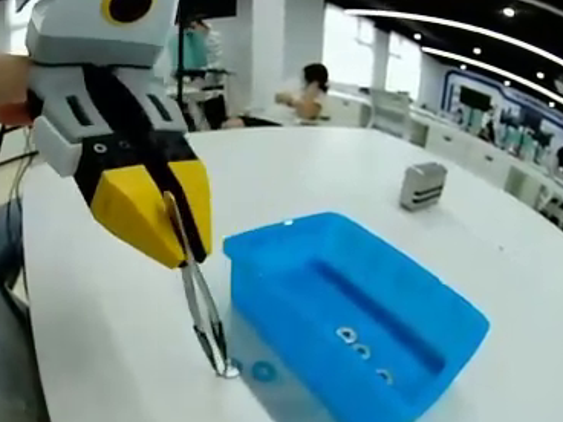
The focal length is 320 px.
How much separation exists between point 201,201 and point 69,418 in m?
0.145

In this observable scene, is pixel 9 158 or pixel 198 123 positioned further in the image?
pixel 9 158

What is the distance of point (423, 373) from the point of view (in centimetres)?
19.6

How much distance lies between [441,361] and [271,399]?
13.2cm

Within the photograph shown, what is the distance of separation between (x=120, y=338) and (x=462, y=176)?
947 millimetres

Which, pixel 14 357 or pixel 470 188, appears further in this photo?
pixel 470 188

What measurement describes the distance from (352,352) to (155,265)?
0.644 ft

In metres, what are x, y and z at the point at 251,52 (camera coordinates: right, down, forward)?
(-0.308, -2.428, 4.488)

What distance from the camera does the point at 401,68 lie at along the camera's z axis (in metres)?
5.760

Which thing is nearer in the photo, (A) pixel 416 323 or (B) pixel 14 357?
(B) pixel 14 357

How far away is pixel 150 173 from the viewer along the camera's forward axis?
14.2 cm

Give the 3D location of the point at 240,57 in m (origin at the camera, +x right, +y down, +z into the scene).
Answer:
(-0.464, -2.334, 4.447)

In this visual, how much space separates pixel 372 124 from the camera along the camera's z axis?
3.068m

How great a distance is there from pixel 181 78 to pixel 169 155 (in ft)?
6.102

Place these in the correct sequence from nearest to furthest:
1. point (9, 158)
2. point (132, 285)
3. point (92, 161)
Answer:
point (92, 161) < point (132, 285) < point (9, 158)

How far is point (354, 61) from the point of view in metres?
5.293

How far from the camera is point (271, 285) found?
18.8cm

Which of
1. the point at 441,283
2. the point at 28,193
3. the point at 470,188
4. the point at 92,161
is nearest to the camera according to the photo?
the point at 92,161

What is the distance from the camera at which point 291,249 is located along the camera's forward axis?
267mm

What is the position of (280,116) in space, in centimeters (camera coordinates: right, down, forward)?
(2.0, -75.1, 250.6)

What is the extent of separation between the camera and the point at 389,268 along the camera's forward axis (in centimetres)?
24.7

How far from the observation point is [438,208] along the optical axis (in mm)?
527

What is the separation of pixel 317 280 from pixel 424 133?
9.547ft
